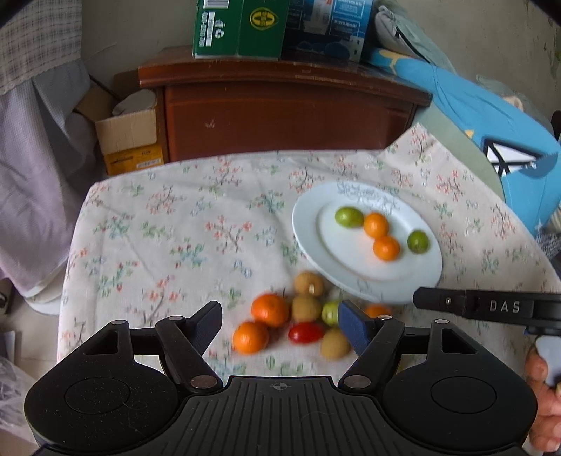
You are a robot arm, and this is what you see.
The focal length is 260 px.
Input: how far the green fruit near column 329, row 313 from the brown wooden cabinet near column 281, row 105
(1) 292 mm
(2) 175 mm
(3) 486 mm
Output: (1)
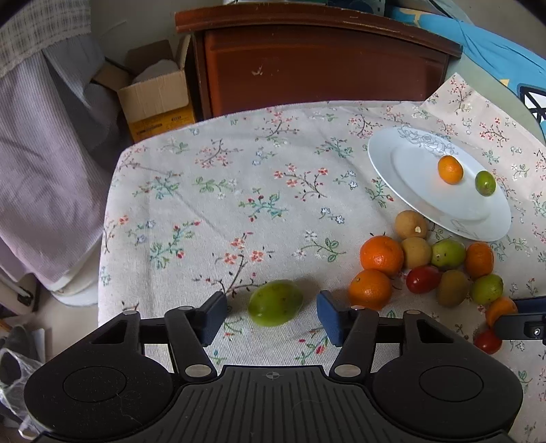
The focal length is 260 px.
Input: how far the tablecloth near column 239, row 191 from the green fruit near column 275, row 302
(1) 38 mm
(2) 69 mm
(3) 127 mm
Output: (3)
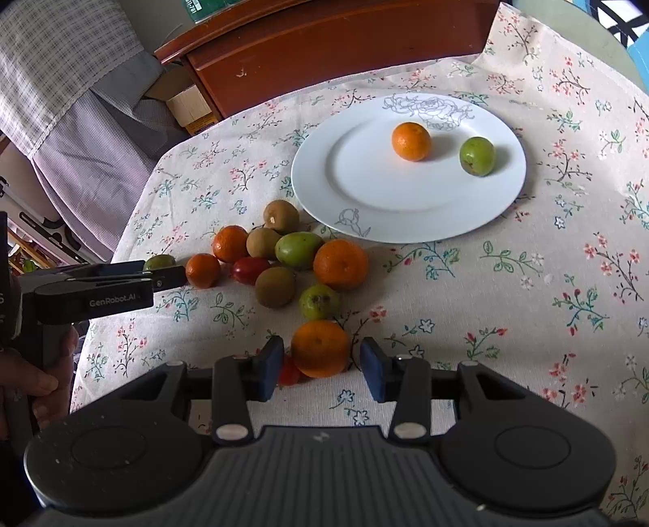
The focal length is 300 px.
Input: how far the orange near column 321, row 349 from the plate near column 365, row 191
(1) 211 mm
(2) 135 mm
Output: (2)
